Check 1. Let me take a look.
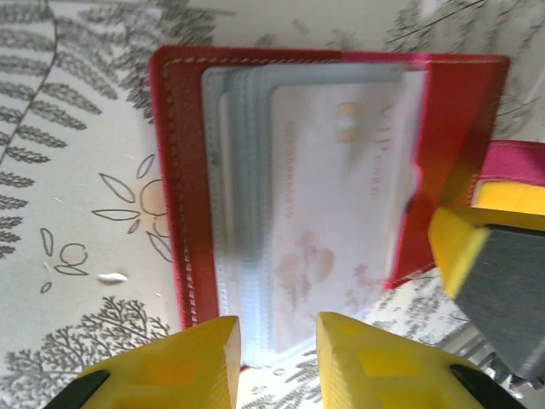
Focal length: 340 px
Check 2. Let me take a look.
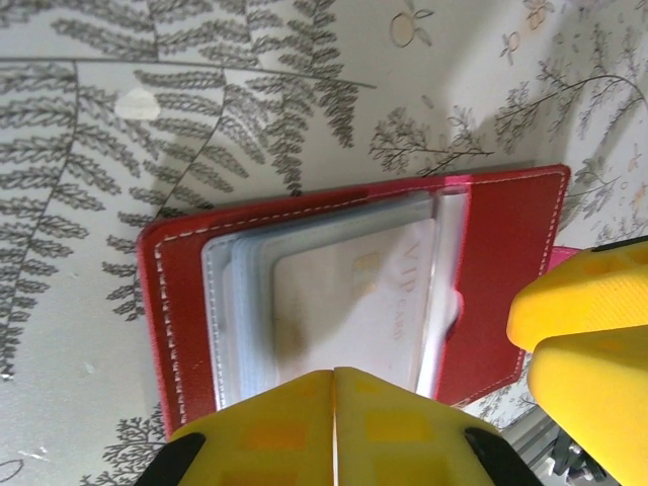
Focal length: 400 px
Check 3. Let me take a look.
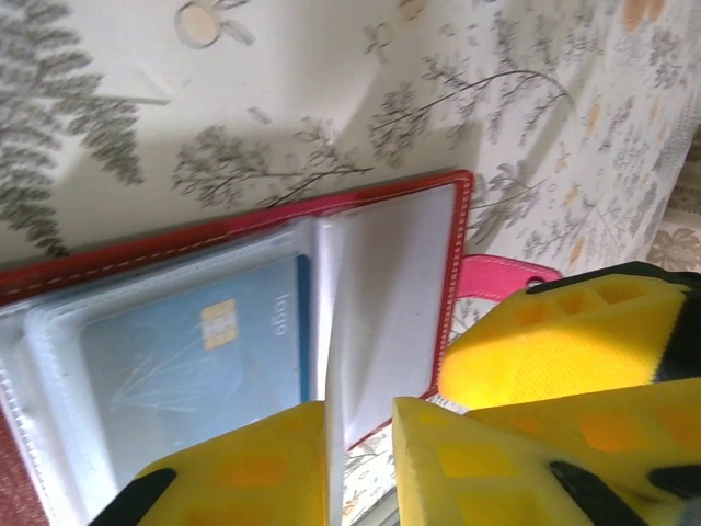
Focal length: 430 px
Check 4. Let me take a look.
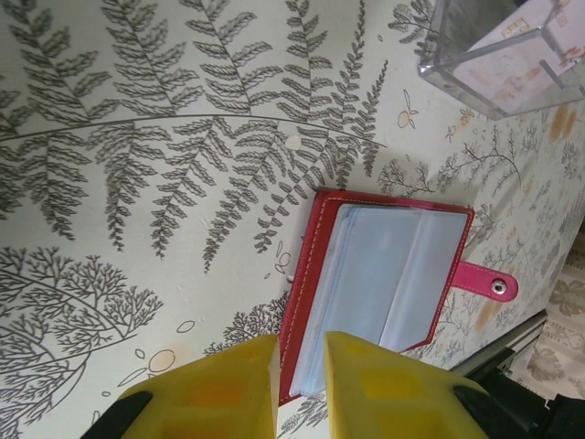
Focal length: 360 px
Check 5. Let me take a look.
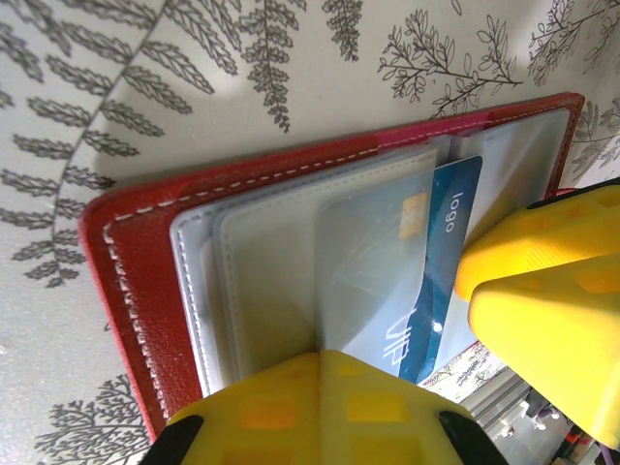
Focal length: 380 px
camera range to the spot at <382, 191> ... 0.08 m.
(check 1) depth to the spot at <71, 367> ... 0.09 m.
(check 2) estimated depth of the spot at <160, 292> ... 0.08 m.
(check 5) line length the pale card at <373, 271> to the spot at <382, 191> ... 0.02 m.
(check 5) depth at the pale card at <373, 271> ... 0.09 m.
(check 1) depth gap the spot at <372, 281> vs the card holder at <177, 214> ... 0.05 m.
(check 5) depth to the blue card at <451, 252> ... 0.11 m.
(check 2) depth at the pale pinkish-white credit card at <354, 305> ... 0.10 m.
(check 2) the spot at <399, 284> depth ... 0.11 m.
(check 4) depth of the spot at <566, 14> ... 0.16 m.
